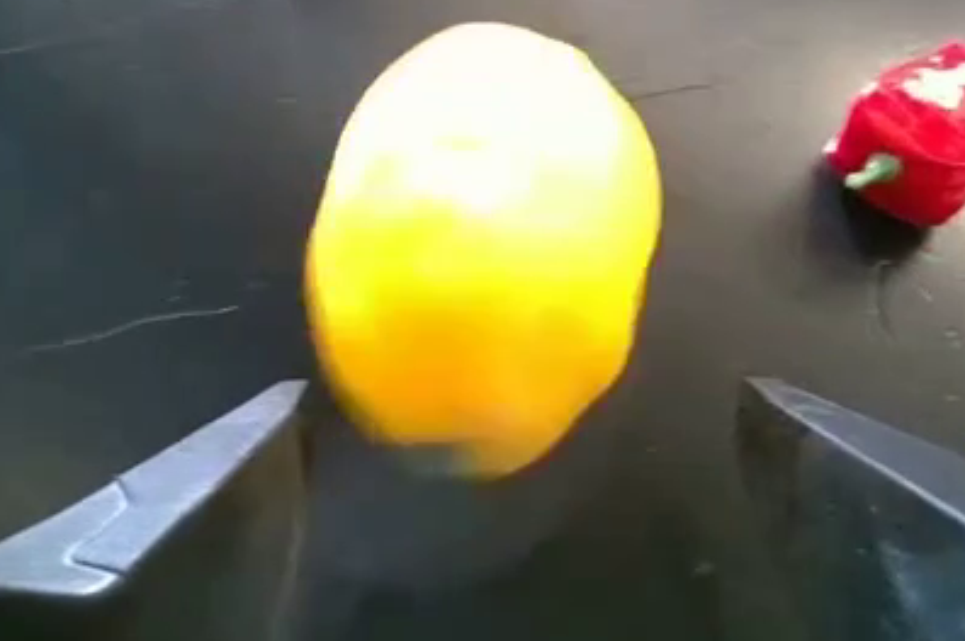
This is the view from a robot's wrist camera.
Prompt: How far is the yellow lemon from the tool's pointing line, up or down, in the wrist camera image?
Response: up 1.2 inches

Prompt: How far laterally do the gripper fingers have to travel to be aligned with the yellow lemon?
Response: left 0.3 inches

